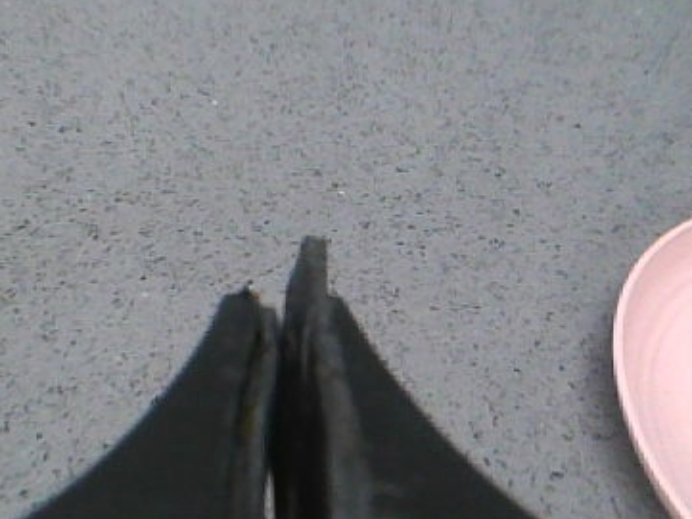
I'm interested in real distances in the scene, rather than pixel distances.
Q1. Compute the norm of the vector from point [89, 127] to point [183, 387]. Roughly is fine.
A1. 34cm

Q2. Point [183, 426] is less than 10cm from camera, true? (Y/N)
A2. Y

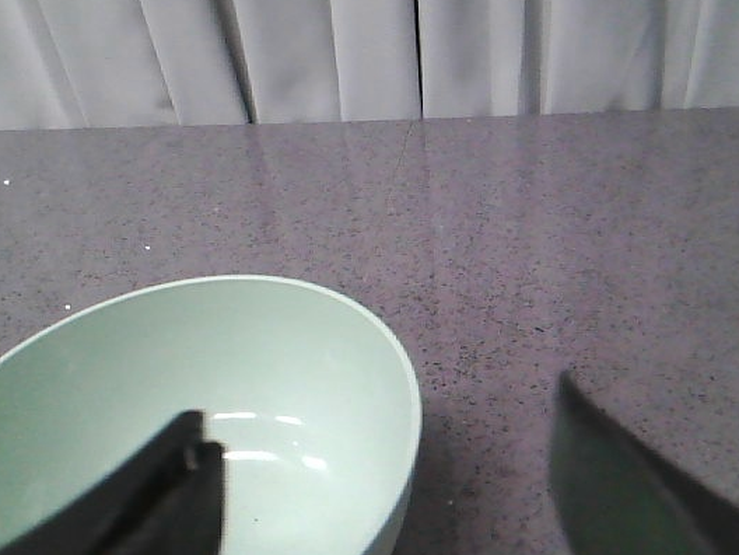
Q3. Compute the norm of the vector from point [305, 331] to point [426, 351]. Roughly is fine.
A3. 11cm

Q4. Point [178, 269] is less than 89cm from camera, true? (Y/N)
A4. Y

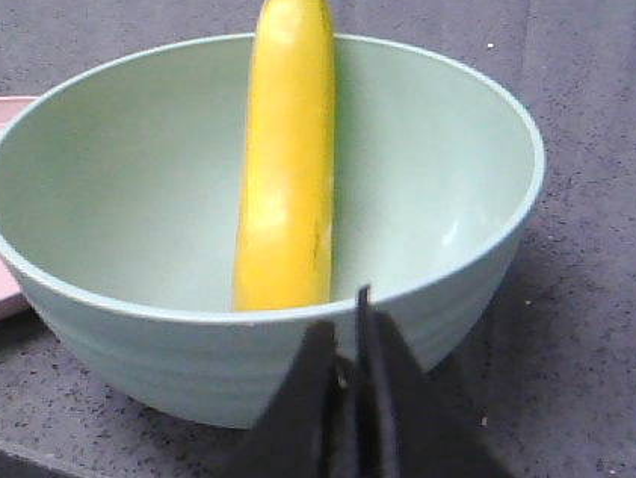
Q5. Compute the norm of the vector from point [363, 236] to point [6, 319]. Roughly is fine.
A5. 16cm

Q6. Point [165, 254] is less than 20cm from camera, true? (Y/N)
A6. N

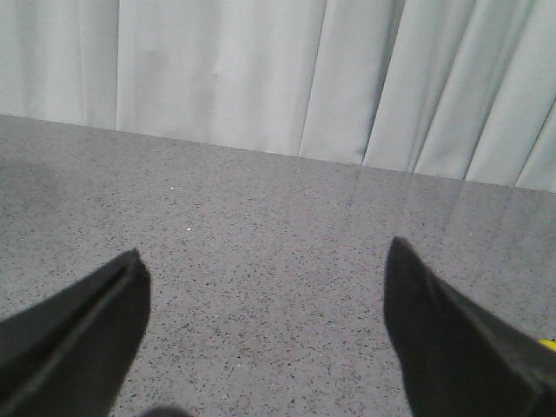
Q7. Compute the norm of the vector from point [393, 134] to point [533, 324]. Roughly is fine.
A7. 38cm

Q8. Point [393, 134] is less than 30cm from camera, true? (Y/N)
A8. N

